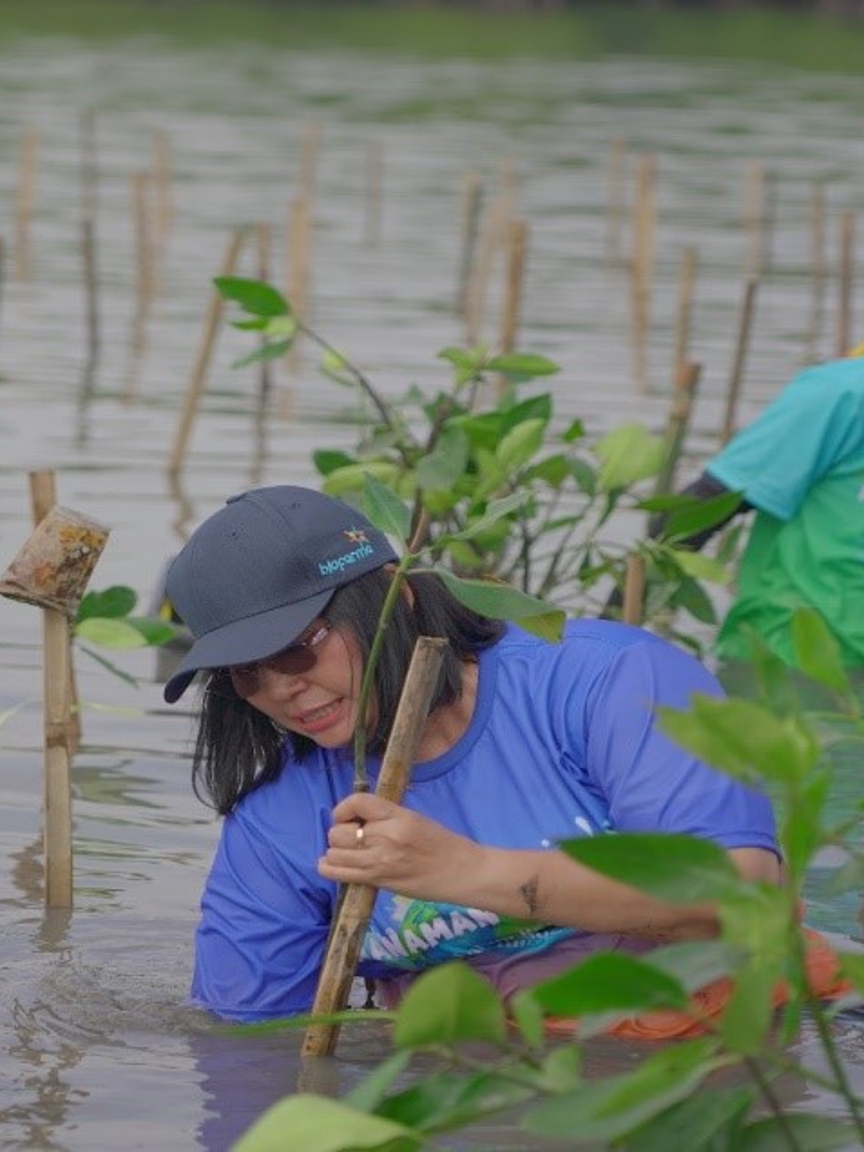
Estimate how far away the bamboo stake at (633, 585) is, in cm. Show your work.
Edges: (636, 554), (632, 625)
Real size ≈ 17.0 cm
Size in pixels = sqrt((636 - 632)^2 + (625 - 554)^2) = 71 px
Focal length ≈ 2560 px
Depth = focal length * real size / size in pixels = 2560 * 17.0 / 71 = 613.0 cm
